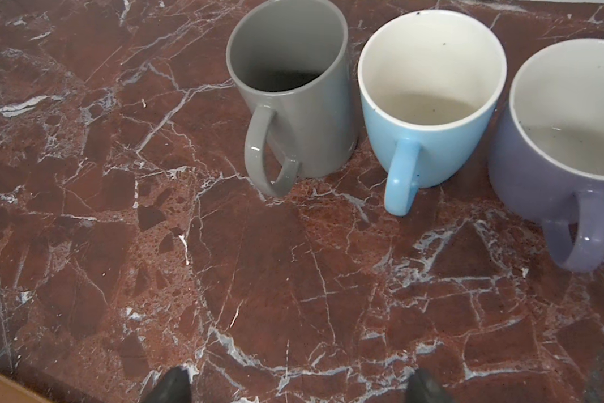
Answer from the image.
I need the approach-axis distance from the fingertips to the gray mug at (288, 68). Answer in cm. 23.8 centimeters
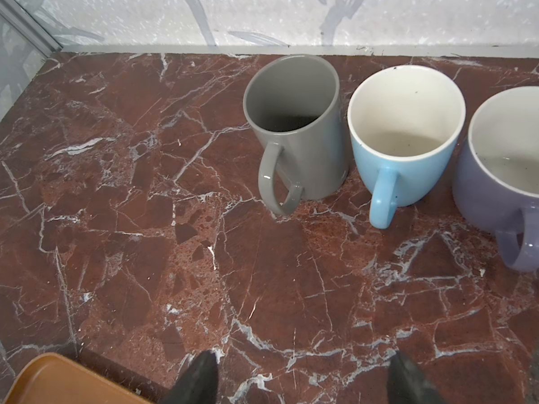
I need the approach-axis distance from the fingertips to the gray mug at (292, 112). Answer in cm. 23.7 centimeters
